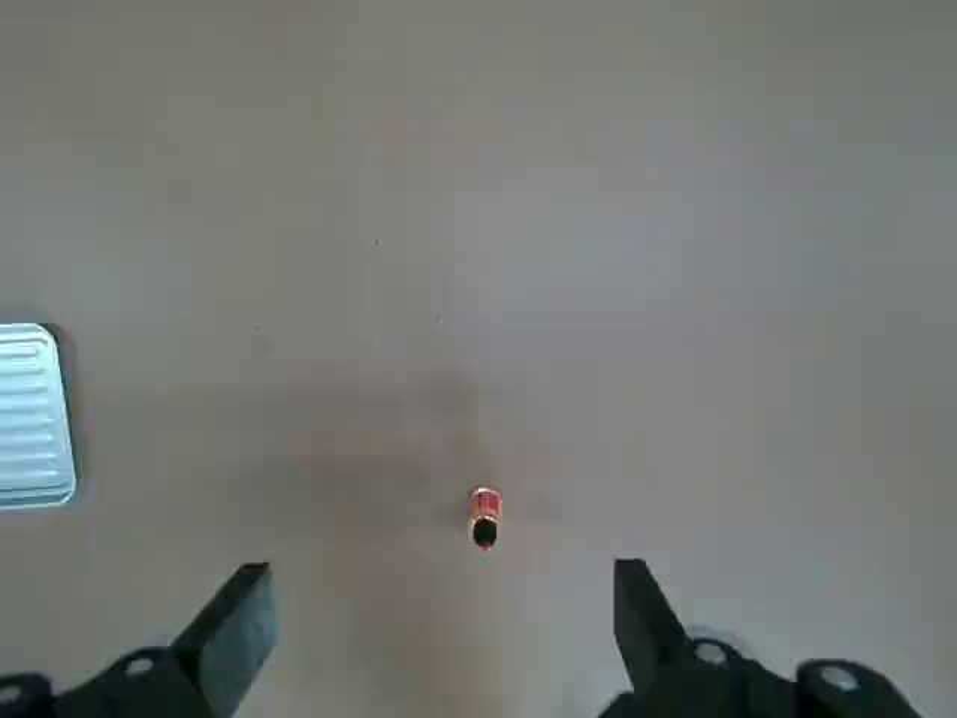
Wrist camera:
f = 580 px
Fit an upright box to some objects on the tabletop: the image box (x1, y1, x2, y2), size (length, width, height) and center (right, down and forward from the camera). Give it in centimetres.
1. small red cylinder: [470, 486, 502, 550]; [3.1, 2.7, 9.8]; [0.7, 15.5, 58.5] cm

